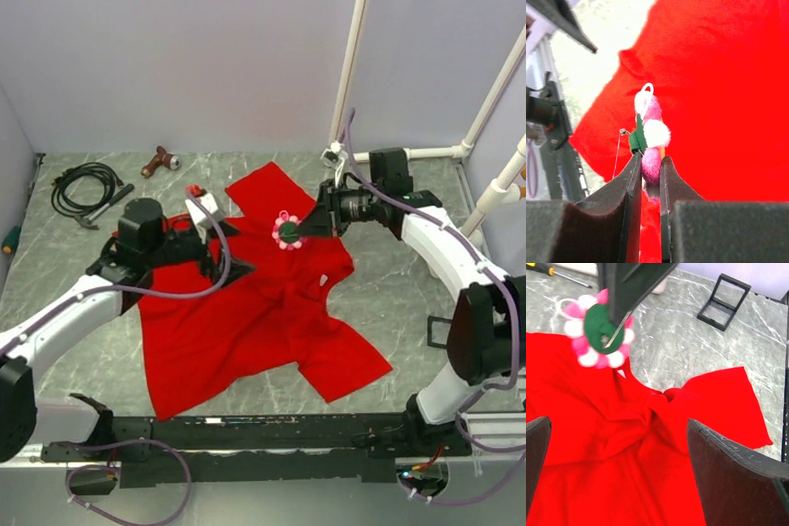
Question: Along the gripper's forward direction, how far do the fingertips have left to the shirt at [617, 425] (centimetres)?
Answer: 12

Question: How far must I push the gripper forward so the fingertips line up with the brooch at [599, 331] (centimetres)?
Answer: 8

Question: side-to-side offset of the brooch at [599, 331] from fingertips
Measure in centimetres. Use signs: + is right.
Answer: -2

